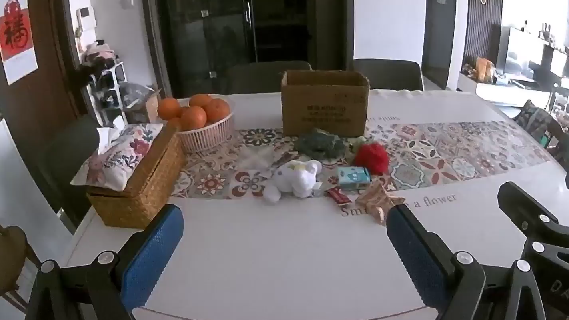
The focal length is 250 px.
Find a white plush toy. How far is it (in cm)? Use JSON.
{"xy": [295, 177], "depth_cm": 47.3}
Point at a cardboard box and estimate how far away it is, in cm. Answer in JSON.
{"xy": [326, 100], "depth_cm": 63.6}
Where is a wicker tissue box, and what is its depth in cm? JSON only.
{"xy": [132, 206], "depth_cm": 39.3}
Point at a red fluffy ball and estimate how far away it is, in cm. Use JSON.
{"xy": [372, 155], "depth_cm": 52.6}
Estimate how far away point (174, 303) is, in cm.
29.7
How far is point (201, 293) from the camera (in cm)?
32.1
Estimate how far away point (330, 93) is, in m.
0.625
